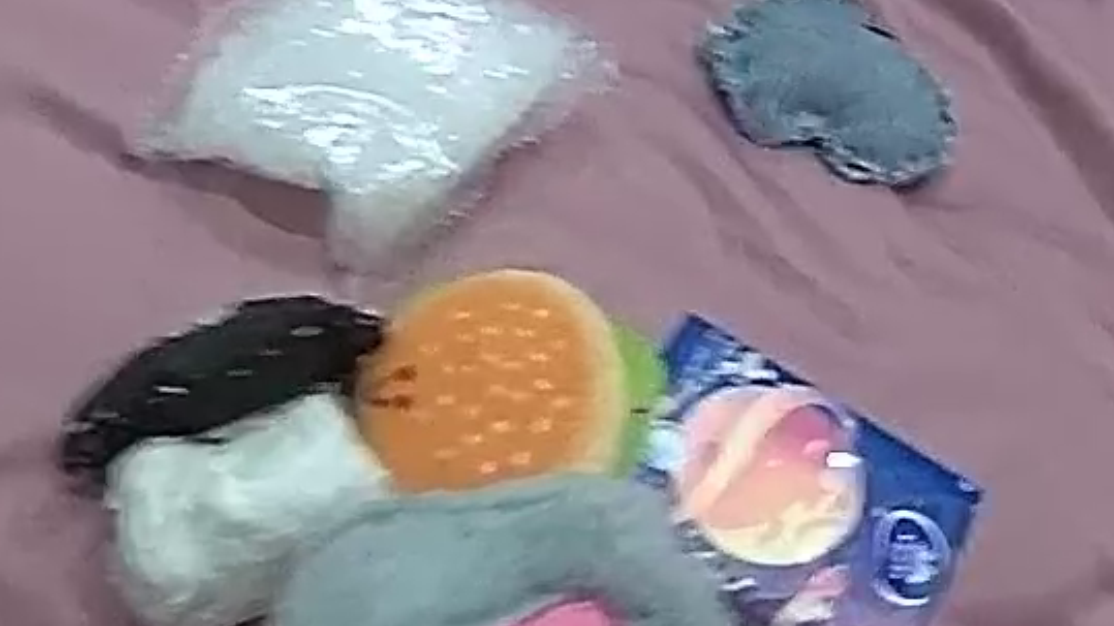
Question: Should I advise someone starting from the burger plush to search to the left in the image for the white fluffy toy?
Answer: Yes.

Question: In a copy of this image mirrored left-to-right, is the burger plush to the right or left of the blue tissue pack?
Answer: Right.

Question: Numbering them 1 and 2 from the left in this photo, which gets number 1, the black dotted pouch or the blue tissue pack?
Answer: The black dotted pouch.

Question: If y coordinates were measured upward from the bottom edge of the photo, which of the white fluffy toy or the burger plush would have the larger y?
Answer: The burger plush.

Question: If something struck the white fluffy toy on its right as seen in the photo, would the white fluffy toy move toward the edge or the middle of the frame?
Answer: The edge.

